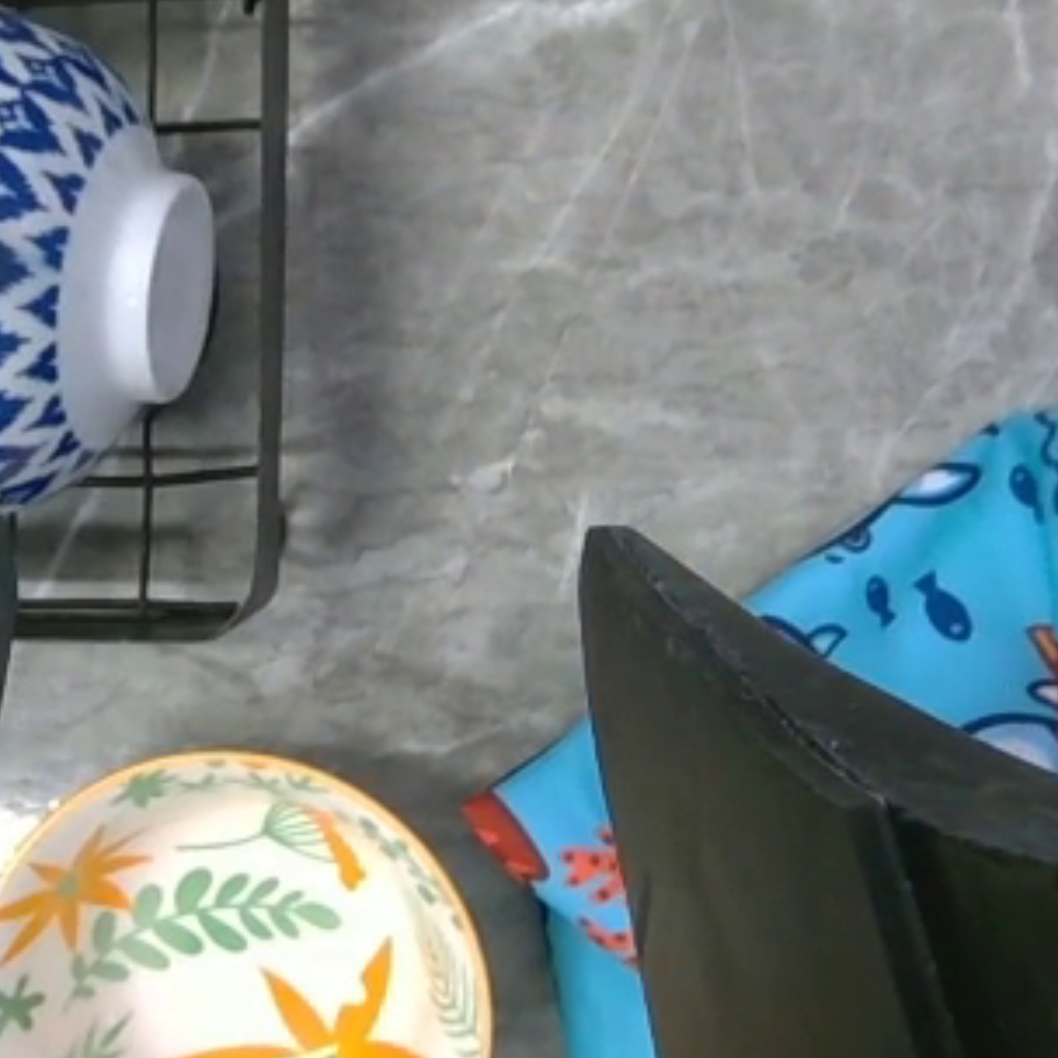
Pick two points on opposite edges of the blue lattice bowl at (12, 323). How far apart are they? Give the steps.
Physical size: about 9.9 cm
Edges: (12, 12), (12, 506)
Size in the image = 506 - 12 = 494 px
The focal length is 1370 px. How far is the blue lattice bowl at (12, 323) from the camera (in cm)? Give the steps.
Distance = focal length * physical size / size in the image = 1370 * 9.9 / 494 = 27.5 cm
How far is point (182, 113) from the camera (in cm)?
37.8
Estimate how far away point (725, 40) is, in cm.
36.7
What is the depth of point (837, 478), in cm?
35.7
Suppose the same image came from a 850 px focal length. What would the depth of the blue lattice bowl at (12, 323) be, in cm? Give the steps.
Distance = focal length * physical size / size in the image = 850 * 9.9 / 494 = 17.0 cm
